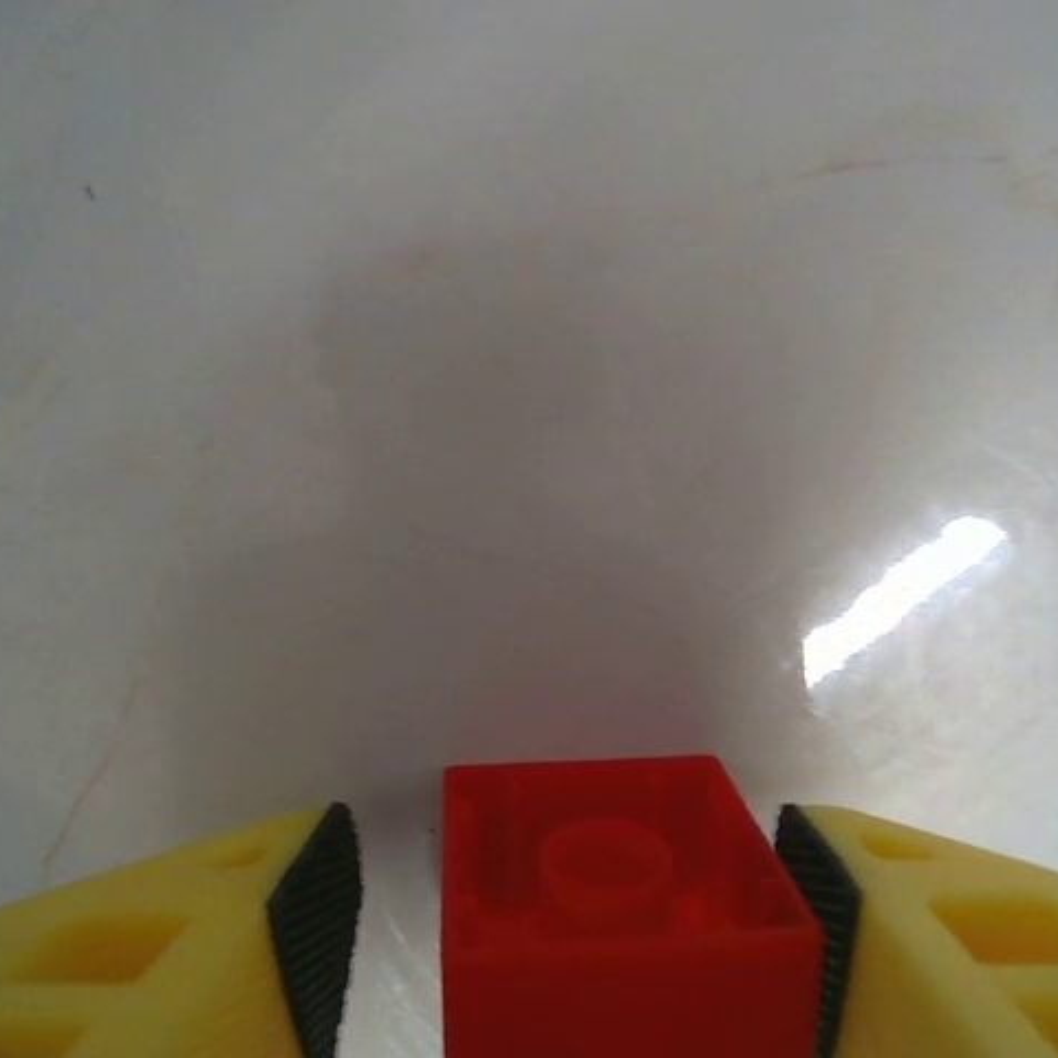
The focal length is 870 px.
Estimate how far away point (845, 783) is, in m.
0.10
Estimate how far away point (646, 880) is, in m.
0.08
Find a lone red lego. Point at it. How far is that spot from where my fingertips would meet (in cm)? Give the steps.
Where the fingertips would meet: pixel (564, 850), depth ≈ 9.4 cm
Lone red lego: pixel (616, 884), depth ≈ 7.9 cm
Forward = object depth - fingertip depth = 7.9 - 9.4 = -1.5 cm
Right of the fingertips ≈ 0.4 cm
Down from the fingertips ≈ -0.2 cm
Total distance = √(forward² + right² + down²) = √((-1.5)² + 0.4² + (-0.2)²) = 1.6 cm
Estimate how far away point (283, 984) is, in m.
0.07
